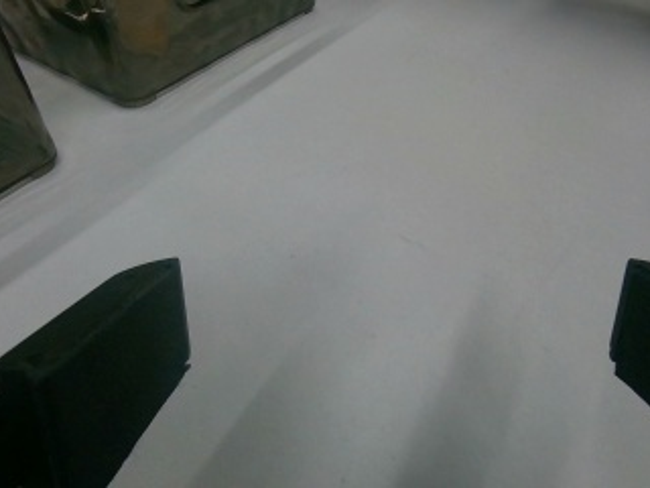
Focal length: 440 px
Prompt: Okay, pixel column 413, row 177 versus pixel column 53, row 249: which one's closer to the camera?
Response: Pixel column 53, row 249 is nearer the lens.

Prompt: What's the depth to pixel column 49, row 275? A rough figure will do.
Response: 0.14m, roughly.

Prompt: How far does pixel column 145, row 389 lie from the point of view of this shot? A rough figure will do.
Response: I'd estimate 0.08m.

Prompt: Depth estimate for pixel column 114, row 269, please. A rough figure will do.
Response: 0.15m or so.

Prompt: Could you figure out which of pixel column 147, row 216 and pixel column 258, row 389 is farther away?
Response: Pixel column 147, row 216.

